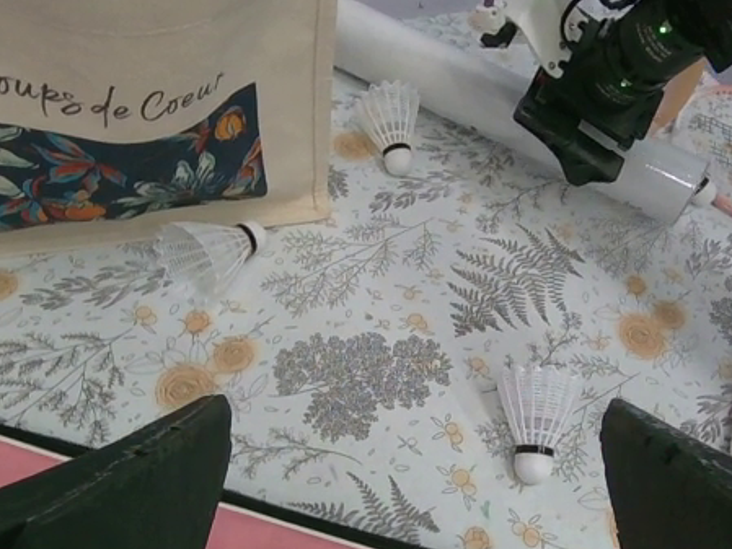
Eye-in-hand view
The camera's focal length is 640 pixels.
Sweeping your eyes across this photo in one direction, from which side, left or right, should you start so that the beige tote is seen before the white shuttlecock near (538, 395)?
left
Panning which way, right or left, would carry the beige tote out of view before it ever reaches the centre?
right
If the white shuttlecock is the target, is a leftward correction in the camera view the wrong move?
yes
